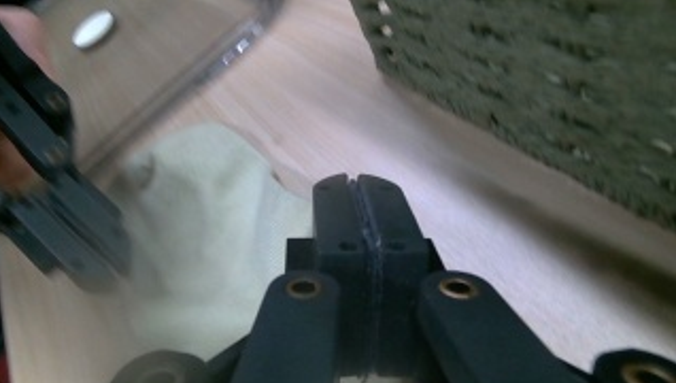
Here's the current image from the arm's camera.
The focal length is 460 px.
The spot at (x=237, y=271) is how far from the camera? A rough figure will do. Tell me briefly. Somewhere near 17cm.
How much extra distance from the camera does the spot at (x=343, y=41) have compared with the spot at (x=568, y=115)? A rough figure will do. Tell me briefly. The spot at (x=343, y=41) is 10cm farther back.
Along the viewing direction, how far away is the spot at (x=9, y=258)? A rough figure will do. Tell me briefly. The camera is 23cm from the spot at (x=9, y=258).
What depth does the camera see the spot at (x=107, y=369) at? A rough figure will do. Tell me briefly. The camera is 17cm from the spot at (x=107, y=369).
which is nearer, the spot at (x=160, y=184) or the spot at (x=441, y=286)
Tell me briefly. The spot at (x=441, y=286) sits closer.
In the actual world, the spot at (x=237, y=271) is how far from the spot at (x=568, y=115)? A rough figure will do. Tell me briefly. My estimate is 12cm.
